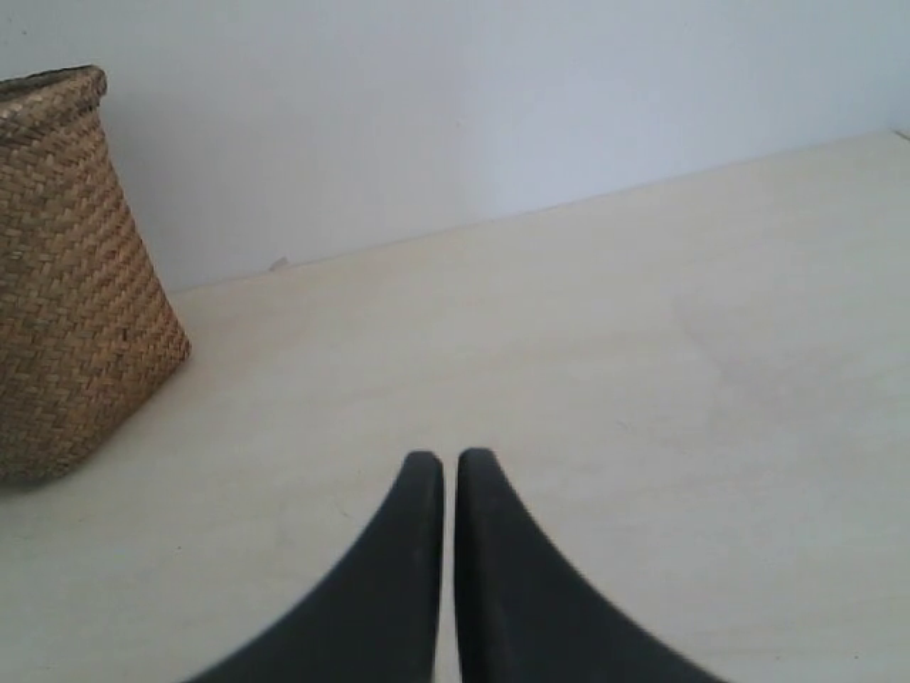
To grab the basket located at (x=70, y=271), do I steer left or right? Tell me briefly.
Should be left.

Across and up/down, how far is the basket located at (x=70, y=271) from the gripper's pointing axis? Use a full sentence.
The gripper should go 25.1 centimetres to the left and 6.8 centimetres down.

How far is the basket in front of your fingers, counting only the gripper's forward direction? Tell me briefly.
The basket is 35.5 centimetres ahead.

